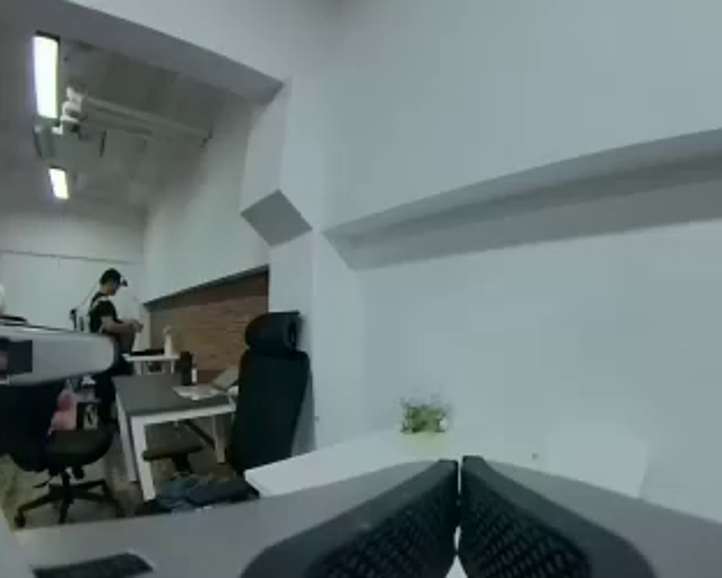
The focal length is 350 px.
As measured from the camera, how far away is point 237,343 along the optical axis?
277.8cm

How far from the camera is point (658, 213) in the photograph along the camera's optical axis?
0.625 meters

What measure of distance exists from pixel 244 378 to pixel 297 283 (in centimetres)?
48.8

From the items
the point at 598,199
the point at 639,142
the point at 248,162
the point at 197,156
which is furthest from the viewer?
the point at 197,156

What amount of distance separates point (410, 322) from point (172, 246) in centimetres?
388.5

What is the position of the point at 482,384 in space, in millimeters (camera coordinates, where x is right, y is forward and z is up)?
(362, 1004, -300)

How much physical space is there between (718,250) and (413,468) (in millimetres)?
881

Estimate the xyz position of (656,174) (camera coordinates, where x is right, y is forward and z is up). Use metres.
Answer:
(0.702, 0.628, 0.294)

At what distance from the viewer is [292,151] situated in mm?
1430

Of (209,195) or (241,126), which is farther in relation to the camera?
(209,195)

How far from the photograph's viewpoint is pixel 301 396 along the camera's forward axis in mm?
1238

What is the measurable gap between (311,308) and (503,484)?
1364 mm

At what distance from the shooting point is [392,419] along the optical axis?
1309 mm

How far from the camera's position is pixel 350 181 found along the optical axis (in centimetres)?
132.3

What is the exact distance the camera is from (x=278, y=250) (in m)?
1.694

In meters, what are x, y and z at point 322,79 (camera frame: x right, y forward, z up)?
(-0.220, 1.547, 0.973)

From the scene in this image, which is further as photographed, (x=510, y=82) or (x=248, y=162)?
(x=248, y=162)

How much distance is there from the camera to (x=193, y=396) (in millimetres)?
1797

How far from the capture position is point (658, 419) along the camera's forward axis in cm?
59.8

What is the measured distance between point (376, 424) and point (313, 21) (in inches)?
77.43

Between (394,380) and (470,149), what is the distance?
86.4 cm

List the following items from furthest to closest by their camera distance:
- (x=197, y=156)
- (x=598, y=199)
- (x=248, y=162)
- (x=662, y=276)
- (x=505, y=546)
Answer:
(x=197, y=156) > (x=248, y=162) > (x=598, y=199) > (x=662, y=276) > (x=505, y=546)

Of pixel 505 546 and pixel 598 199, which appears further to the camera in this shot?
pixel 598 199
